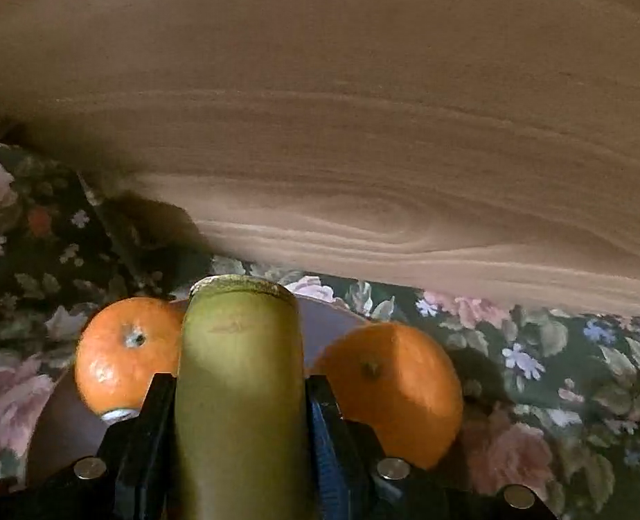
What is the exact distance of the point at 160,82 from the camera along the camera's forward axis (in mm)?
212

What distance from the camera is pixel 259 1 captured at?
0.180 meters

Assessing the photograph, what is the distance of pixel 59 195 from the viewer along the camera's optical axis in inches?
8.51

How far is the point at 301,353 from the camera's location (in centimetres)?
11.4

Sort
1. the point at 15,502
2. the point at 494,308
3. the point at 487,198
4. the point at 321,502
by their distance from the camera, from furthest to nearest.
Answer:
the point at 494,308
the point at 487,198
the point at 321,502
the point at 15,502

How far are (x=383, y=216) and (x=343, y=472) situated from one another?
0.611 ft

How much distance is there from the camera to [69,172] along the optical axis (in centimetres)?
20.7

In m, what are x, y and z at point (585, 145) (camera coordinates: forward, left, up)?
(0.196, -0.148, 0.063)

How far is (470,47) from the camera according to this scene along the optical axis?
18.0 centimetres

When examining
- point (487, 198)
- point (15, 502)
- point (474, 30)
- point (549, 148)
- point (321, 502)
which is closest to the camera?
point (15, 502)

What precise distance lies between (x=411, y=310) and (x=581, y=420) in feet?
0.416

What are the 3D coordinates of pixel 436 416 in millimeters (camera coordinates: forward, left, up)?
(146, -44, -56)

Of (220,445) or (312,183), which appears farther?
(312,183)

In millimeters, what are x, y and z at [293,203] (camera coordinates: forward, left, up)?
(251, 15, 33)

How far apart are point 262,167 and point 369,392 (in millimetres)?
144

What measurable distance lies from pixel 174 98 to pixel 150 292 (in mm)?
120

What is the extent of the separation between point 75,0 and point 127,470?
0.240 metres

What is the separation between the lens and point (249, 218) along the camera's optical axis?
0.262 m

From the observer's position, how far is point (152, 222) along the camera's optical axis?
0.892 feet

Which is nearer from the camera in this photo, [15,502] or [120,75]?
[15,502]

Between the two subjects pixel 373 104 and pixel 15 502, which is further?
pixel 373 104

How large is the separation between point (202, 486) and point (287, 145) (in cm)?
18.6

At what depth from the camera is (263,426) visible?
0.089 m
